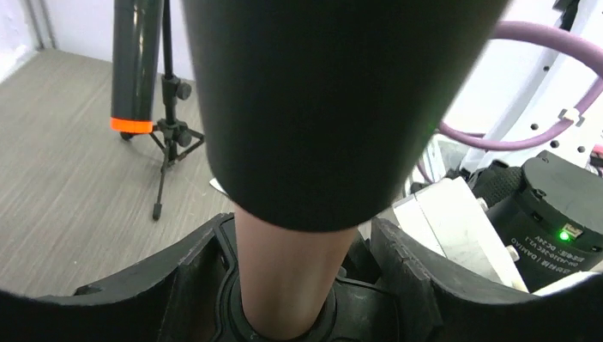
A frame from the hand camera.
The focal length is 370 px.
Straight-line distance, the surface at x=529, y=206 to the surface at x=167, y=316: 18 cm.
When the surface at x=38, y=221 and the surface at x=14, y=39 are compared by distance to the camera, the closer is the surface at x=38, y=221.
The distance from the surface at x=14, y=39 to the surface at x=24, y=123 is 22 cm.
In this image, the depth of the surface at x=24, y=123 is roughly 57 cm.
